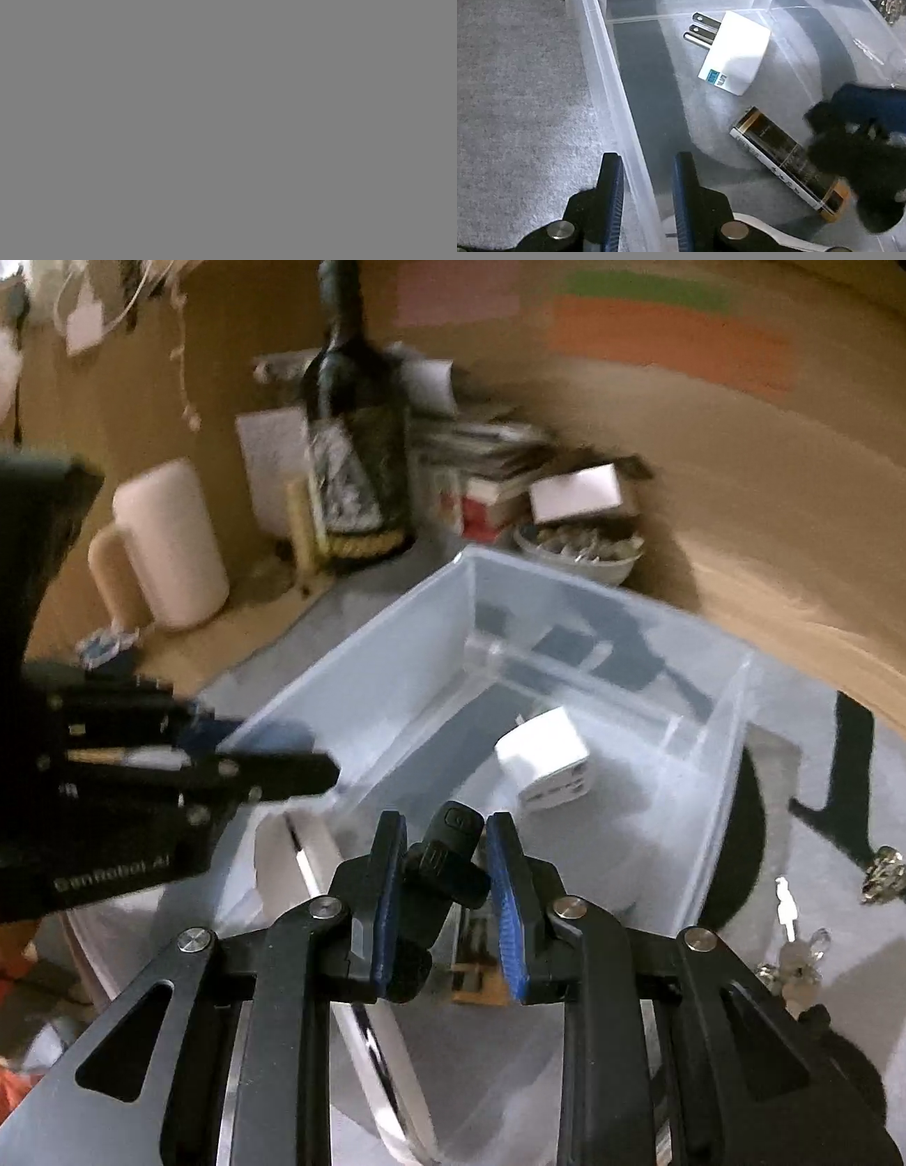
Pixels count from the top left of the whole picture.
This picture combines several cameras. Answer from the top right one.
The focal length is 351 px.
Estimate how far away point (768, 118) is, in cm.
18.4
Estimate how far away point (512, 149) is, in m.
0.166
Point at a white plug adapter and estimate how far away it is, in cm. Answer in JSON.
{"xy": [733, 53], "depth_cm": 18.2}
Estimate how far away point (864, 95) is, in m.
0.119
